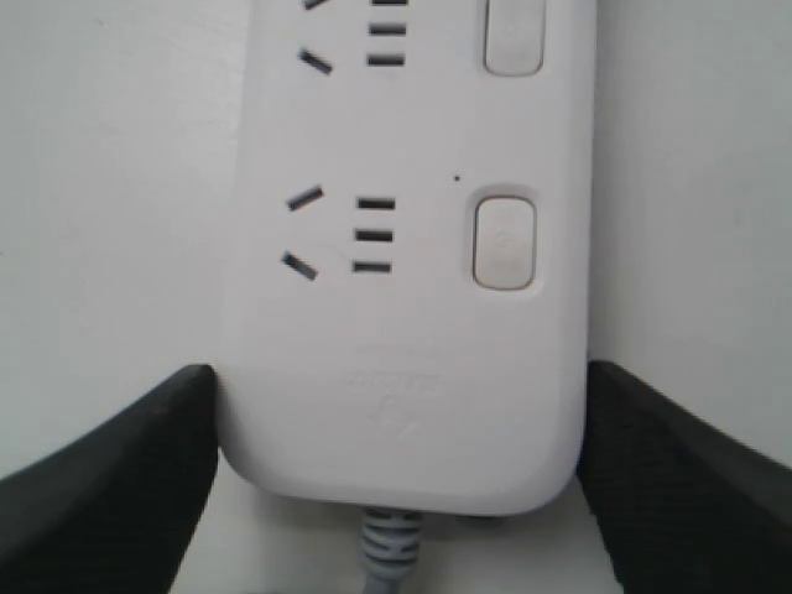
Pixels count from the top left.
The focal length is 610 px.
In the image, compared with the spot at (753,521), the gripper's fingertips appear higher.
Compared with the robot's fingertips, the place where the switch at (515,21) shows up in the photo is higher.
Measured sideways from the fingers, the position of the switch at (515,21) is 0.9 in to the right.
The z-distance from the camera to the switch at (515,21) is 4.7 in.
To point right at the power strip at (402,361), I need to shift 0.0 in to the right and 0.7 in up.
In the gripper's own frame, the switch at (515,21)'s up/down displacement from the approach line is 3.0 in up.
